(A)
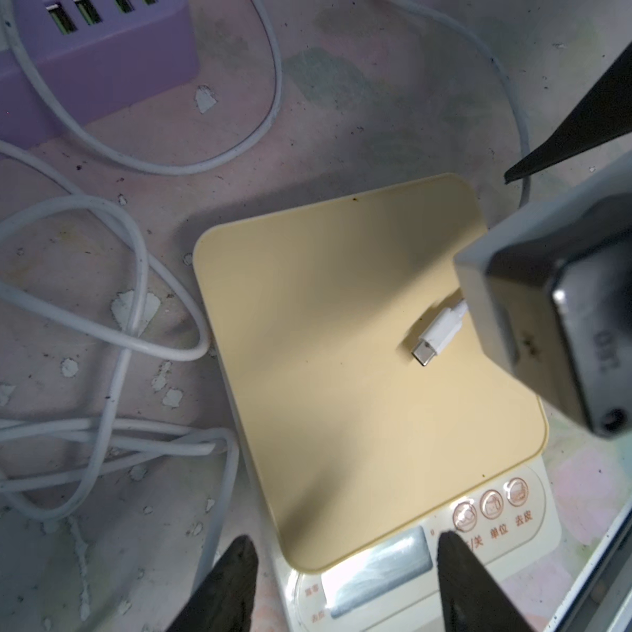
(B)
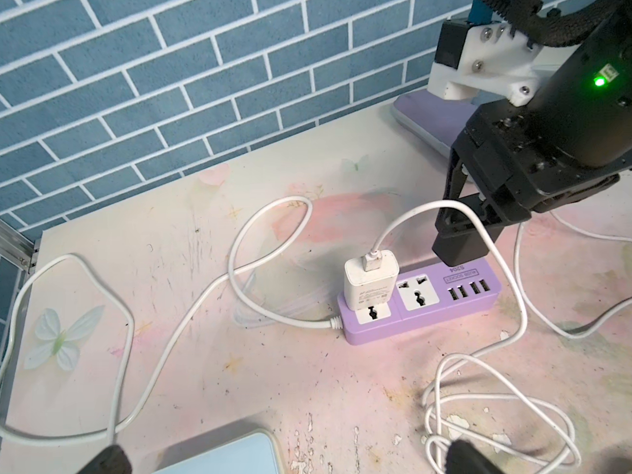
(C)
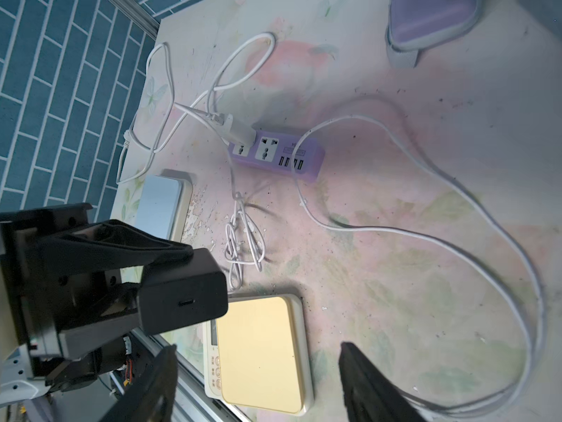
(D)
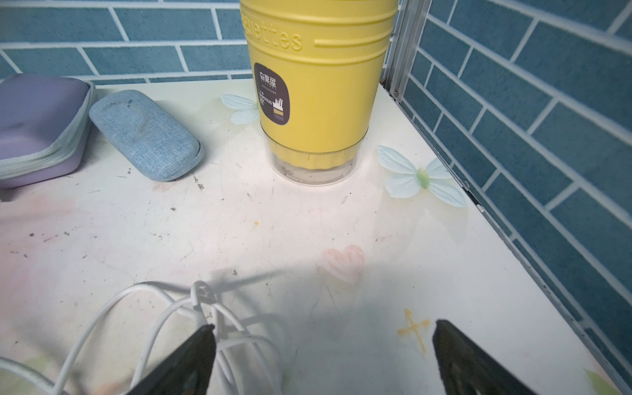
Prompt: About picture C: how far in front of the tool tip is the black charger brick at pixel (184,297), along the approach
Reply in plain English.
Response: 3.3 cm in the pointing direction.

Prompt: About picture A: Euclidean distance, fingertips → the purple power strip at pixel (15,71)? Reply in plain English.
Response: 17.5 cm, roughly.

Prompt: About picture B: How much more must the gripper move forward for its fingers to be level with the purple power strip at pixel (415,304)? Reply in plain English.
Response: 21.5 cm in the pointing direction.

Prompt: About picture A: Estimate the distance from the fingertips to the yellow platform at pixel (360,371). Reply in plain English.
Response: The yellow platform at pixel (360,371) is 5.6 cm away.

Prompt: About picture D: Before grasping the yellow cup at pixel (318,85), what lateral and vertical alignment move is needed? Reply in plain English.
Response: Approximately 0.2 cm to the left and 8.8 cm up.

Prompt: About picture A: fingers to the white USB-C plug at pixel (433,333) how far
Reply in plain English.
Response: Something like 7.8 cm.

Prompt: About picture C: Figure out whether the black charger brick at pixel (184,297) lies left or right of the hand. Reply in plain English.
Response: It's left for the black charger brick at pixel (184,297).

